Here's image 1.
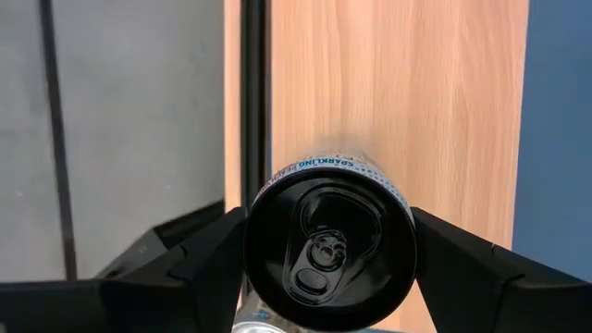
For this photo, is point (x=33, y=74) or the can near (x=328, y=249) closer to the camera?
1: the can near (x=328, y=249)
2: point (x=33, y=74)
1
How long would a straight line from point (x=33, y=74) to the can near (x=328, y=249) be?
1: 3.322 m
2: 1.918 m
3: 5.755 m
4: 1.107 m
2
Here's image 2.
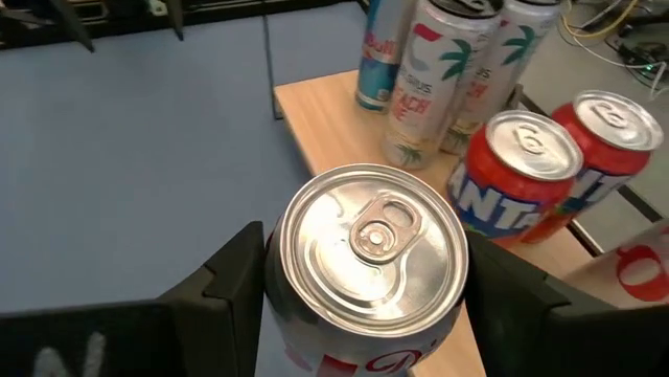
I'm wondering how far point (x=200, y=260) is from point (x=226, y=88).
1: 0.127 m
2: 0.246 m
2
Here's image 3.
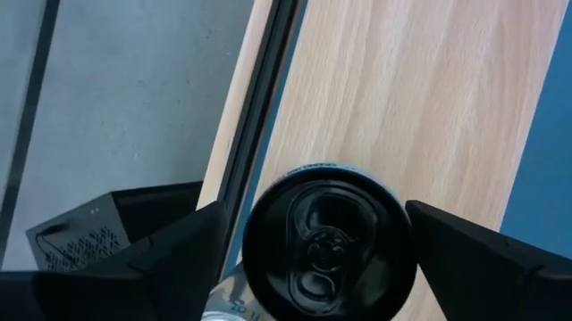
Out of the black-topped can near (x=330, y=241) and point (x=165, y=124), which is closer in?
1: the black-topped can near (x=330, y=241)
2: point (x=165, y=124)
1
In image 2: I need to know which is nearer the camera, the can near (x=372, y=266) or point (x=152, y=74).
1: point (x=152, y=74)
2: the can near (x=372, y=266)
2
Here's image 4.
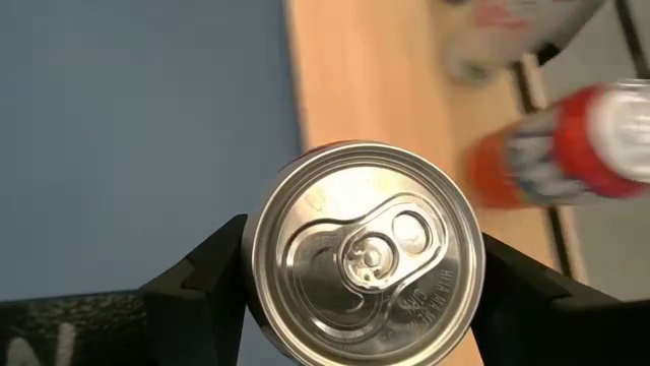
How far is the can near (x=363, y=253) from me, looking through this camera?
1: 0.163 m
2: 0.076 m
2
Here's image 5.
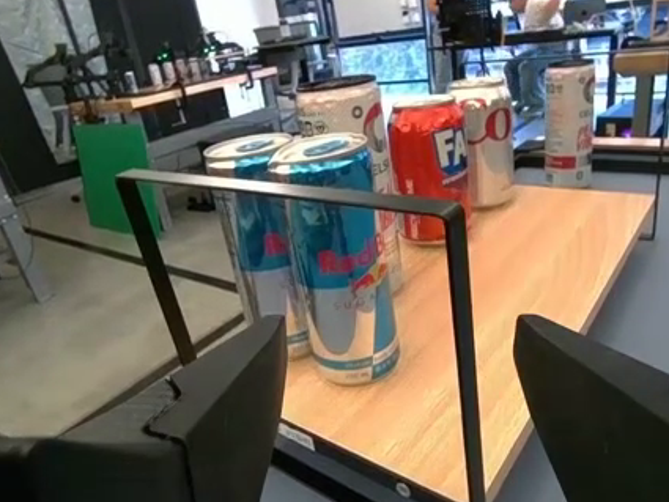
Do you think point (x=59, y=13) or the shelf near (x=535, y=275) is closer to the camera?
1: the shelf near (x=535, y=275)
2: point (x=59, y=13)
1
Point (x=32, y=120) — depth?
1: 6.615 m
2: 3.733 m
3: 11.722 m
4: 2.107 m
2
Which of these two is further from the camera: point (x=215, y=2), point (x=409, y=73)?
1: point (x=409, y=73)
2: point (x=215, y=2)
2
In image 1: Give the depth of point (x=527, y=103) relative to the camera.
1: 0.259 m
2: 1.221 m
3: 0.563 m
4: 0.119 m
1
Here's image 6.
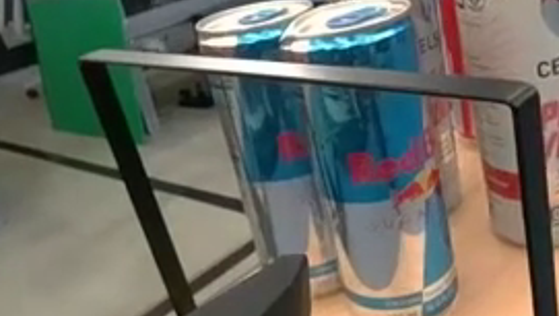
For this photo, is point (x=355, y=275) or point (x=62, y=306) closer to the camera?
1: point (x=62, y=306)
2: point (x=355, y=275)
2
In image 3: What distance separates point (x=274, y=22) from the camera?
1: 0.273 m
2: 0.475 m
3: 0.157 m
1
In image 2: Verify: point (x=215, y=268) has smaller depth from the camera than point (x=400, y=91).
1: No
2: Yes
2
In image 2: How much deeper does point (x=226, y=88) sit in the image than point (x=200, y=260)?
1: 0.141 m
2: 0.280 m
1
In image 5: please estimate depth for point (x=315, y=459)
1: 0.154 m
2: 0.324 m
2
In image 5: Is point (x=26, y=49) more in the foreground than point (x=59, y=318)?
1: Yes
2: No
2
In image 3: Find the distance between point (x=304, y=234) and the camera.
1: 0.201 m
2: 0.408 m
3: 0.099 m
3
